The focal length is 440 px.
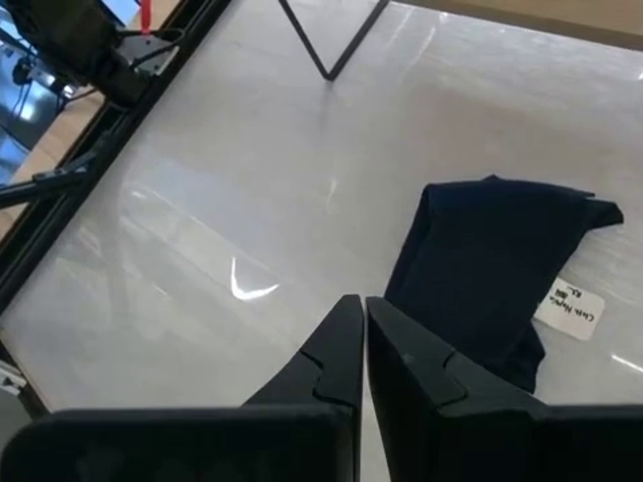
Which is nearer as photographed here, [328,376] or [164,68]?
[328,376]

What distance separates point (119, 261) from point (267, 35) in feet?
1.121

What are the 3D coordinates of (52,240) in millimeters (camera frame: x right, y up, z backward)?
(-362, 1, -592)

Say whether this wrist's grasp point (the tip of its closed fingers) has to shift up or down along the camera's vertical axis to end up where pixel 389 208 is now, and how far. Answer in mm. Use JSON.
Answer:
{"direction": "up", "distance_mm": 49}

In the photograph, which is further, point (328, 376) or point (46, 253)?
point (46, 253)

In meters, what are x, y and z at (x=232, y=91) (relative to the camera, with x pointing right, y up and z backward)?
(-0.113, 0.190, -0.556)

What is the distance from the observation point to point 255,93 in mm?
538

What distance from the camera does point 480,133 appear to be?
1.311 ft

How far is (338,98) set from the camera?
0.482m

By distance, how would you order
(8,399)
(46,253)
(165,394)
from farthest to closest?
1. (46,253)
2. (8,399)
3. (165,394)

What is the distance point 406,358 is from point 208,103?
1.815 ft

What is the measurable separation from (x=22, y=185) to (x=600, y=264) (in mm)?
618

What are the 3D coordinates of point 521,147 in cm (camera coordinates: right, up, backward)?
(17.6, 8.2, -37.9)

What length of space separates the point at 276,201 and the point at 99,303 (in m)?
0.248

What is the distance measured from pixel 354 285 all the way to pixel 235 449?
0.363m

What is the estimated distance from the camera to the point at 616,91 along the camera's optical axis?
0.364m

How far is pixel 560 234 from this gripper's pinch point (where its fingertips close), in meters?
0.257

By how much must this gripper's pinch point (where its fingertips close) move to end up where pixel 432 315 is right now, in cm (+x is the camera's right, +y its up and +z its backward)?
(7.0, -3.7, -21.5)

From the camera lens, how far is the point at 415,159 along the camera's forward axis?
41.7cm

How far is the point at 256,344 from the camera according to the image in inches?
16.32

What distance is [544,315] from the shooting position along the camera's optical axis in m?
0.322

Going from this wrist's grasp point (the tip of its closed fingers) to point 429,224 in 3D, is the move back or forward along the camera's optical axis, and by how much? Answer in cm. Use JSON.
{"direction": "forward", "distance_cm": 22.5}

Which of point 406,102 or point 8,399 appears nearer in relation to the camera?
point 406,102

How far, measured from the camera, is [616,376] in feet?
0.962

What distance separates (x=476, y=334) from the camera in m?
0.308

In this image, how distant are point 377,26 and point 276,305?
337mm

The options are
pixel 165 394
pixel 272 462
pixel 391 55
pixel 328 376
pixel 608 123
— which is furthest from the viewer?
pixel 391 55
